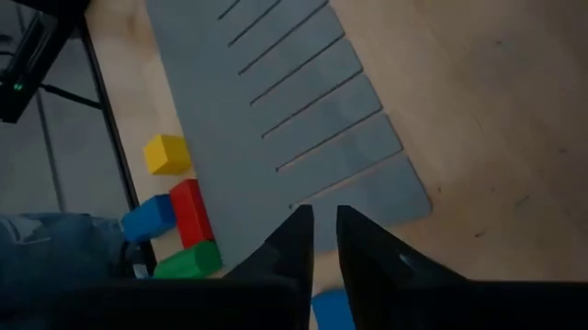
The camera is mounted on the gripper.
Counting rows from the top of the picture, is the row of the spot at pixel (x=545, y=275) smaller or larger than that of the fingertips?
Larger.

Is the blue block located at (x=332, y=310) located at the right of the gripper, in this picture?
Yes.

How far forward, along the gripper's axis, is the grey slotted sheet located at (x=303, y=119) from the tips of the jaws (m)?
Approximately 0.130 m.

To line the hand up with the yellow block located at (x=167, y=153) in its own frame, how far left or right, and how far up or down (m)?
0.130 m left, 0.030 m down.

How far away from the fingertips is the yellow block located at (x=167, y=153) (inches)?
Approximately 8.3 in.

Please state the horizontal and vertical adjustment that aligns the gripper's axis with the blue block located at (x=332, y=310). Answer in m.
0.015 m right, 0.113 m down.

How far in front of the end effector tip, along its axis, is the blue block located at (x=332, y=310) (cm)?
Approximately 6.3 cm.

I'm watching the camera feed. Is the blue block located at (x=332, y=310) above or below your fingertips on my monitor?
Below.

